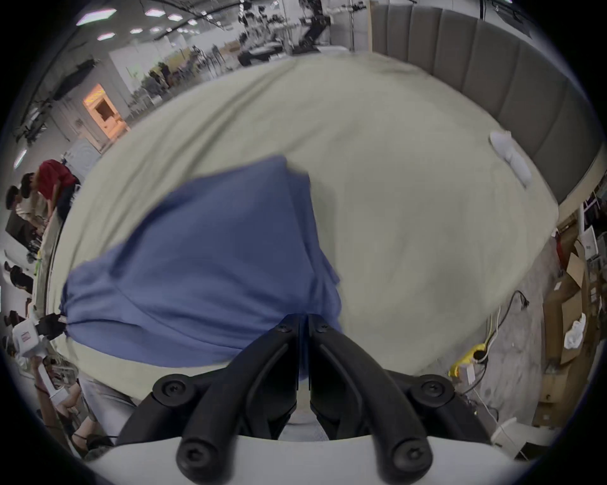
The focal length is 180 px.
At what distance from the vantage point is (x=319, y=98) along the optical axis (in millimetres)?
263

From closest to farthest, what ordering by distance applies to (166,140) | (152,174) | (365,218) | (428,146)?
(365,218) < (428,146) < (152,174) < (166,140)

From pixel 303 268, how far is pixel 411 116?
0.311m

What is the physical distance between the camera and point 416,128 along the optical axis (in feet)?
0.663

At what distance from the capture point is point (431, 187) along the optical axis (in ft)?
0.506

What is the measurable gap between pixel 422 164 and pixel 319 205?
0.457 ft

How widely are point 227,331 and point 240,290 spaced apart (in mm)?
34

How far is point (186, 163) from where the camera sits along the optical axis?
0.220 meters

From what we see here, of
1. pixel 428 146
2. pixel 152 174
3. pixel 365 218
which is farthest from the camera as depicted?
pixel 152 174

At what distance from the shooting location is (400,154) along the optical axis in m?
0.179

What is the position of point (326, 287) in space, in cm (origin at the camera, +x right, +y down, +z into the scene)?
(1.7, 3.2, 12.6)

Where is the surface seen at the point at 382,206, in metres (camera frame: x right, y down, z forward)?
(0.071, -0.033, 0.150)

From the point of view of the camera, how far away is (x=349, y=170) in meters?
0.174

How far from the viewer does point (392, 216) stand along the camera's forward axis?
0.476 ft

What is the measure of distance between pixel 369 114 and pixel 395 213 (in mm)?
193

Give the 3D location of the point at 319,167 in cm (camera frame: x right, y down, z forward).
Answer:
(1.7, -8.0, 17.9)

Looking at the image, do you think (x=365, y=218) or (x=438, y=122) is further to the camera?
(x=438, y=122)

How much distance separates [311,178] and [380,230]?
8.4cm

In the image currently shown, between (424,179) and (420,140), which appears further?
(420,140)

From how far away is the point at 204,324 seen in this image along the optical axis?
0.118 m

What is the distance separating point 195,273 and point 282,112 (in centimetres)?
27.5

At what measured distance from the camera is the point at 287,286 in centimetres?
12.4
